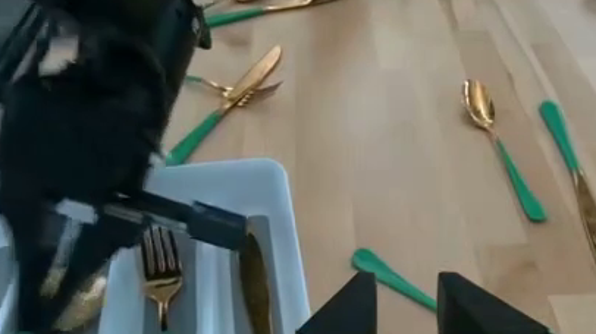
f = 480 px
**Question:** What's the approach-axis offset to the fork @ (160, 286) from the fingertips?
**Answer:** The fork @ (160, 286) is 20.3 centimeters ahead.

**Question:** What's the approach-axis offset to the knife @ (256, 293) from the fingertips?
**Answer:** The knife @ (256, 293) is 20.4 centimeters ahead.

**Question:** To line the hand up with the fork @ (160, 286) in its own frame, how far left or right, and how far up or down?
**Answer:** The gripper should go 15.5 centimeters left and 10.6 centimeters down.

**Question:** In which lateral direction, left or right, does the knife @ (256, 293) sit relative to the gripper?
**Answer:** Left, as far as I can tell.

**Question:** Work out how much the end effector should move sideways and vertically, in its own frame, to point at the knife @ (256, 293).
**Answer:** Shift 8.8 centimeters left and 11.3 centimeters down.

